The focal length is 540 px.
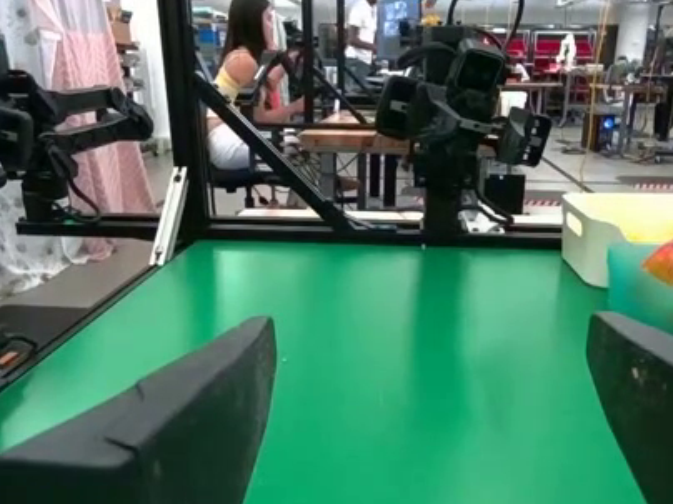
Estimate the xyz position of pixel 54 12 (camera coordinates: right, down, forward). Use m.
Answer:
(-1.586, -1.353, 3.098)

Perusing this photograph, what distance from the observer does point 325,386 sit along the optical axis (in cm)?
41.4

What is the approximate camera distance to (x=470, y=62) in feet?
1.862

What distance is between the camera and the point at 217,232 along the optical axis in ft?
2.684

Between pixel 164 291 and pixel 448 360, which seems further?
pixel 164 291

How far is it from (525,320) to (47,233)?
67.9cm

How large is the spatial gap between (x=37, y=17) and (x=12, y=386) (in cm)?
322.5

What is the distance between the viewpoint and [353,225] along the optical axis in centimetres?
79.3

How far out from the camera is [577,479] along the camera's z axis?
1.038 feet

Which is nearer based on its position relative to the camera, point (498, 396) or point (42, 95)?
point (498, 396)

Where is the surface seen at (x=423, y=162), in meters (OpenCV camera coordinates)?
(0.119, -0.122, 0.719)

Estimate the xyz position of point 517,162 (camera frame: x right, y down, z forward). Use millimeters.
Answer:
(189, -94, 546)

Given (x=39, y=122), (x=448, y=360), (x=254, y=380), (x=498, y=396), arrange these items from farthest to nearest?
1. (x=39, y=122)
2. (x=448, y=360)
3. (x=498, y=396)
4. (x=254, y=380)

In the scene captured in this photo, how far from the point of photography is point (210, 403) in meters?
0.080

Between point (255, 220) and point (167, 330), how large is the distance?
1.158 ft

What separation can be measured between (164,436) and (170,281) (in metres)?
0.590

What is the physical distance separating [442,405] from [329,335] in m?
0.138

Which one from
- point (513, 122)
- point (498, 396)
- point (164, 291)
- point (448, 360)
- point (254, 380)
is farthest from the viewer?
point (164, 291)

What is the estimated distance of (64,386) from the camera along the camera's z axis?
0.424 metres

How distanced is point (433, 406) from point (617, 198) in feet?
1.546

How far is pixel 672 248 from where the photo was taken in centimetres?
47.5

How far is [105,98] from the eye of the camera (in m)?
0.849

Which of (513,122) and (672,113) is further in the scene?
(672,113)
